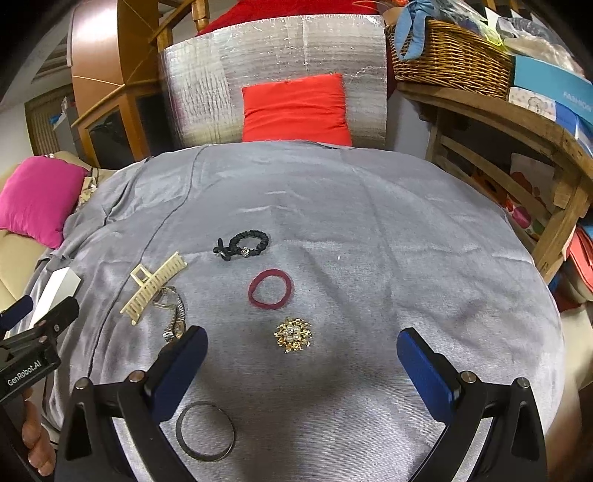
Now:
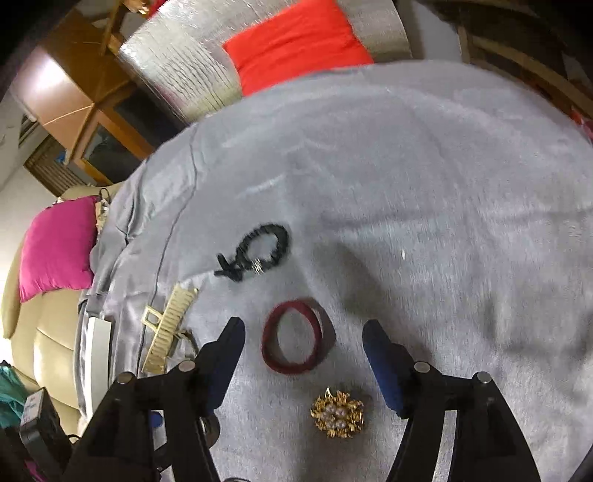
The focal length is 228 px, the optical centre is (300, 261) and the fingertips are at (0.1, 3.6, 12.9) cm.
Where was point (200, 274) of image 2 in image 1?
[192, 253]
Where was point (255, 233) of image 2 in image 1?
[245, 234]
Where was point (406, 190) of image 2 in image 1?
[347, 229]
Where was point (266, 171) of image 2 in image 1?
[256, 201]
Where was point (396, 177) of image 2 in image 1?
[343, 221]
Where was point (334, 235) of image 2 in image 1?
[300, 243]
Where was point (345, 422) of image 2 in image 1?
[300, 335]
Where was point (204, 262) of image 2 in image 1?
[196, 247]
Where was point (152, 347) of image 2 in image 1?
[137, 295]
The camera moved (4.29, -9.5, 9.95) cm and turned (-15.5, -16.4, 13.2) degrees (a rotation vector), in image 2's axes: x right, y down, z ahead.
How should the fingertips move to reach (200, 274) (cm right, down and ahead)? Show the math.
Same point in image 1: (192, 253)
Lens distortion: small
Without the rotation = (192, 253) rotated by (15.5, 16.4, -13.2) degrees = (256, 210)
Parallax in y = 210 - 274 = -64 px
Pixels from centre = 210 - 261 = -51 px
Depth = (focal length * move down - pixels from centre * move ahead) / parallax = (228 * (-9.5) - (-51) * 9.95) / (-64) = (-2166 - (-507.45)) / (-64) = -1658.55 / (-64) = 25.9 cm
Right of the camera: about -12.2 cm
Down from the camera: about 1.7 cm
From the fingertips = (right, down, depth) - fingertips = (-12.2, 1.7, 25.9) - (0.1, 3.6, 12.9) = (-12.3, -1.9, 13.0) cm
Between the fingers? no
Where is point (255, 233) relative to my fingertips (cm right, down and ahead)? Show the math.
Same point in image 1: (245, 234)
Lens distortion: small
Without the rotation = (245, 234) rotated by (15.5, 16.4, -13.2) degrees = (298, 176)
Parallax in y = 176 - 233 = -57 px
Pixels from centre = 176 - 261 = -85 px
Depth = (focal length * move down - pixels from centre * move ahead) / parallax = (228 * (-9.5) - (-85) * 9.95) / (-57) = (-2166 - (-845.75)) / (-57) = -1320.25 / (-57) = 23.2 cm
Right of the camera = (x - centre x) * depth / focal length = (255 - 300) * 23.2 / 228 = -4.6 cm
Down from the camera = (y - centre y) * depth / focal length = (233 - 261) * 23.2 / 228 = -2.8 cm
From the fingertips = (right, down, depth) - fingertips = (-4.6, -2.8, 23.2) - (0.1, 3.6, 12.9) = (-4.7, -6.4, 10.3) cm
Between the fingers? no
